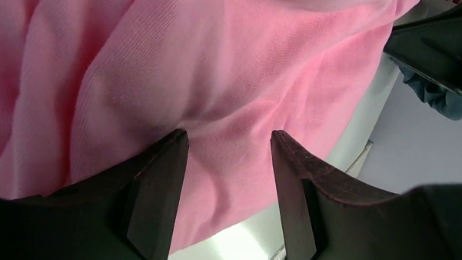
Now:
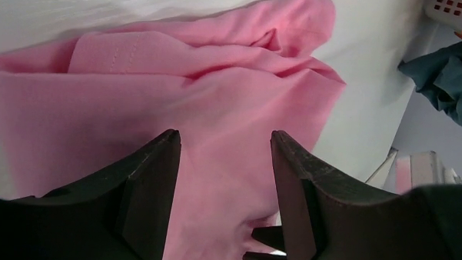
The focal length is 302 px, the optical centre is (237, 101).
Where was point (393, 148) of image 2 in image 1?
[369, 141]
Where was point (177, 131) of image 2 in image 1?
on the gripper
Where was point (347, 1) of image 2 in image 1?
out of view
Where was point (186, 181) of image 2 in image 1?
[194, 172]
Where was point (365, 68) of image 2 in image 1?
hidden
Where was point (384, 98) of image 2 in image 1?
[374, 87]
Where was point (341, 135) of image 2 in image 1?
hidden
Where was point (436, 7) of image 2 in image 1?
out of view
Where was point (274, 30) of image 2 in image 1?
out of view
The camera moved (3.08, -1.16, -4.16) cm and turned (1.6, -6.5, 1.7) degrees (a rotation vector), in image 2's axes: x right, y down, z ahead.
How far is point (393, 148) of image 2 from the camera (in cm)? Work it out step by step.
Same point in image 1: (369, 141)
Lens distortion: small
Corrected for the turn = (369, 141) rotated by (-1.6, 6.5, -1.7) degrees = (414, 148)
Parallax in x = 414 - 393 = 21 px
Pixels from centre = 414 - 237 = 177 px
Depth = (focal length · move right - pixels from centre · move ahead) / parallax = (302 · 3.08 - 177 · (-4.16)) / 21 = (930.16 - (-736.32)) / 21 = 1666.48 / 21 = 79.4 cm
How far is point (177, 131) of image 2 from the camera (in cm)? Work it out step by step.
Same point in image 1: it moves with the camera, so can't triangulate
Depth ≈ 14.0 cm
